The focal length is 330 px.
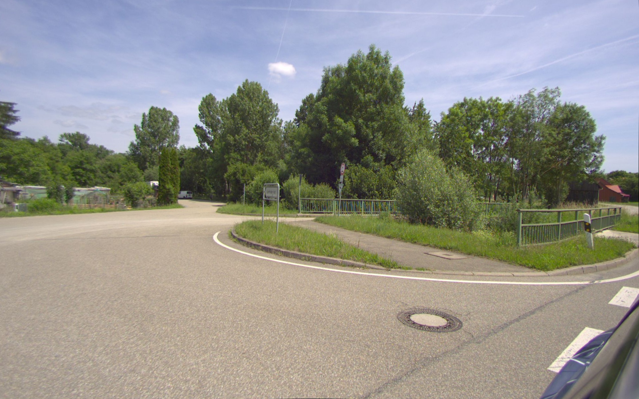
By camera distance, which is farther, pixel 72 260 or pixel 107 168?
pixel 107 168

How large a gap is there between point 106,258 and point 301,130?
26.9 meters

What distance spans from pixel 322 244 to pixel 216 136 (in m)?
68.8

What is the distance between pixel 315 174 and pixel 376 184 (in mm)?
6691

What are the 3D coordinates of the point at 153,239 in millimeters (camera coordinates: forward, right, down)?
(9684, -4737, 1231)

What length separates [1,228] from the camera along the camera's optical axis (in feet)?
39.2

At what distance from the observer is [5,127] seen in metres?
50.2

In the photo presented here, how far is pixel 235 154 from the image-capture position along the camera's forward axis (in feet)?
188

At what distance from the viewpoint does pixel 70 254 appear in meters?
7.32

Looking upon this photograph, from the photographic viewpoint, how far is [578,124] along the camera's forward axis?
38.0 metres

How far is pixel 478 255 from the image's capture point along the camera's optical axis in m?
7.99

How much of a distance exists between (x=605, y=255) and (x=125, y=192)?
114 feet

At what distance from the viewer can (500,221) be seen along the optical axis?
18.0 m

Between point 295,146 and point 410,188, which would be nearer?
point 410,188

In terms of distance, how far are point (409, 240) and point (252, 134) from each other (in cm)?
5111

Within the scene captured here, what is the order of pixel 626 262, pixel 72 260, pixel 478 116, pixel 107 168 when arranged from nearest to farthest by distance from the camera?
pixel 72 260 < pixel 626 262 < pixel 478 116 < pixel 107 168

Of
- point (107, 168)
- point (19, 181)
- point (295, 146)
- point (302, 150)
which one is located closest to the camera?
point (302, 150)

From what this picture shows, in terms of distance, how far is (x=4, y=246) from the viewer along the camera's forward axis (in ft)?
27.1

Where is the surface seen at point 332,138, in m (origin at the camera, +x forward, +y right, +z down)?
(28.75, 1.50, -4.83)

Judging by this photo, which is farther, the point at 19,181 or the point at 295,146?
the point at 19,181

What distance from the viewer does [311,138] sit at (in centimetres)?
3205

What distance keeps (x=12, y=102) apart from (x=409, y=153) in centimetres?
6222

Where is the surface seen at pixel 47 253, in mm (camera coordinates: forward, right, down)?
(7469, -6064, 1258)
